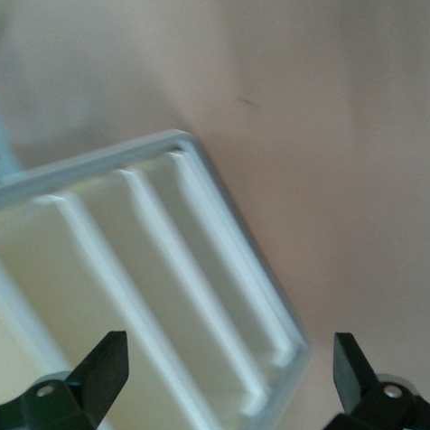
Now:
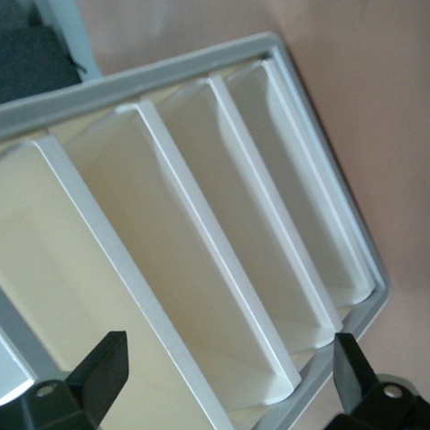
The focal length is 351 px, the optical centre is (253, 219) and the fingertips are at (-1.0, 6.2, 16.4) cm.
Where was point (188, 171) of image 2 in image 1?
[112, 253]
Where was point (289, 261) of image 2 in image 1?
[214, 331]
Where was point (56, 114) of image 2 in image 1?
out of view
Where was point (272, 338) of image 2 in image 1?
[201, 409]
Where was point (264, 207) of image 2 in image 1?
[186, 282]
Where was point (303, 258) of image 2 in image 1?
[228, 327]
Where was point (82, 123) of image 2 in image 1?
[4, 216]
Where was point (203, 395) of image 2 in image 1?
out of view
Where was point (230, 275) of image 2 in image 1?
[157, 351]
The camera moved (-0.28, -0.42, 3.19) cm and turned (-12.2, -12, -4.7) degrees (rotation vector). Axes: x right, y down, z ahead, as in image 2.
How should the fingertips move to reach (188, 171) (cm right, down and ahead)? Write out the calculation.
In image 1: (112, 253)
Lens distortion: small
Corrected for the turn = (112, 253) rotated by (12.2, 12, 4.7) degrees = (192, 170)
Parallax in x = 192 − 188 = 4 px, too small to triangulate
Estimated depth ≈ 25.0 cm
Right of the camera = (x − centre x) × depth ÷ focal length = (188 − 253) × 25.0 ÷ 351 = -4.6 cm
Down from the camera = (y − centre y) × depth ÷ focal length = (171 − 219) × 25.0 ÷ 351 = -3.4 cm
From the fingertips = (right, down, depth) − fingertips = (-4.6, -3.4, 25.0) − (-1.0, 6.2, 16.4) = (-3.6, -9.6, 8.6) cm
Would closing now pinch that exact spot? no
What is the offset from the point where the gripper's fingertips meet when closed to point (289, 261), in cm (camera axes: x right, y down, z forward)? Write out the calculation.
In image 1: (214, 331)
Lens distortion: small
Corrected for the turn = (214, 331) rotated by (12.2, 12, 4.7) degrees = (282, 252)
Parallax in y = 252 − 261 = -9 px, too small to triangulate
Estimated depth ≈ 32.4 cm
Right of the camera = (x − centre x) × depth ÷ focal length = (289 − 253) × 32.4 ÷ 351 = 3.3 cm
Down from the camera = (y − centre y) × depth ÷ focal length = (261 − 219) × 32.4 ÷ 351 = 3.9 cm
From the fingertips = (right, down, depth) − fingertips = (3.3, 3.9, 32.4) − (-1.0, 6.2, 16.4) = (4.3, -2.3, 16.0) cm
Would closing now pinch that exact spot? no
